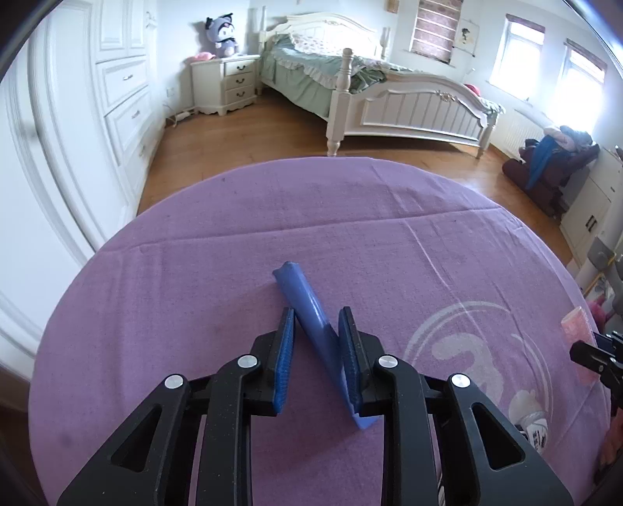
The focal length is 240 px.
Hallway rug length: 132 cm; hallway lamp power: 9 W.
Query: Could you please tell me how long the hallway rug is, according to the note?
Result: According to the note, the hallway rug is 132 cm long.
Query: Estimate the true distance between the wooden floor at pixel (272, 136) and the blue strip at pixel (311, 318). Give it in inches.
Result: ~68.5 in
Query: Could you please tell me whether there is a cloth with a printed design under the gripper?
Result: Yes, there is.
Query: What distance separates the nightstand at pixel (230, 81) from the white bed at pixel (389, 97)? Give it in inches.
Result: ~58.9 in
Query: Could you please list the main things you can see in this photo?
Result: I can see a bed, a nightstand with a plush toy on it, white cabinets, windows, a wooden floor, a purple cloth, a blue strip and a black gripper.
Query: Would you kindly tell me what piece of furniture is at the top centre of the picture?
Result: A bed.
